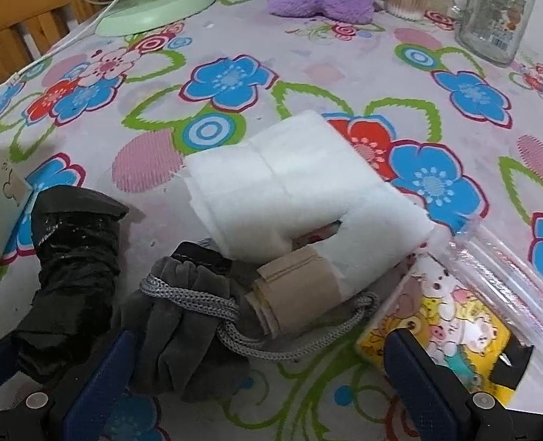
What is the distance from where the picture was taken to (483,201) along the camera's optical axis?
175 millimetres

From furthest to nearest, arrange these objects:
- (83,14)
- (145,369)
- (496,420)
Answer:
(83,14) > (145,369) > (496,420)

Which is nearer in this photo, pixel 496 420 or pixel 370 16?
pixel 496 420

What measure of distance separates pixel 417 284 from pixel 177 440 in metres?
0.12

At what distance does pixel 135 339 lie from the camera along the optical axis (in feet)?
0.34

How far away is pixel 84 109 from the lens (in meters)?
0.24

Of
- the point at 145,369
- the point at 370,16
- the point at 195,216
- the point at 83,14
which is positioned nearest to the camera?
the point at 145,369

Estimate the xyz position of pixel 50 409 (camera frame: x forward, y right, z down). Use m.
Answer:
(0.057, -0.055, 0.046)

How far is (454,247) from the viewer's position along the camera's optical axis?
0.14m

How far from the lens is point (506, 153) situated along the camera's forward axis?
0.20 meters

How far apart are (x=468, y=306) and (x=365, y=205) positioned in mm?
67

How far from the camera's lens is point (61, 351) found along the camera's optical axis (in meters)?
0.10

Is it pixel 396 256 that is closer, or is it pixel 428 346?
pixel 428 346

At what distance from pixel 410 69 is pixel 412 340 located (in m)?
0.25

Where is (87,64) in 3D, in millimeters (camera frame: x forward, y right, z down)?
(293, -202, -178)

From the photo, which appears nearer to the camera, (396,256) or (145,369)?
(145,369)

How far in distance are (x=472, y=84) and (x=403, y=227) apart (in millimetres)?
217

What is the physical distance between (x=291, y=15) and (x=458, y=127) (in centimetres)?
22.3

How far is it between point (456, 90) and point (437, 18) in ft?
0.68

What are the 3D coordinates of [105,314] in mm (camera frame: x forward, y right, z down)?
(127, -74, 41)

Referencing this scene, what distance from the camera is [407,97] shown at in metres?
0.23

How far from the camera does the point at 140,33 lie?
0.33 metres

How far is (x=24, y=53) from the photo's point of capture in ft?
1.76
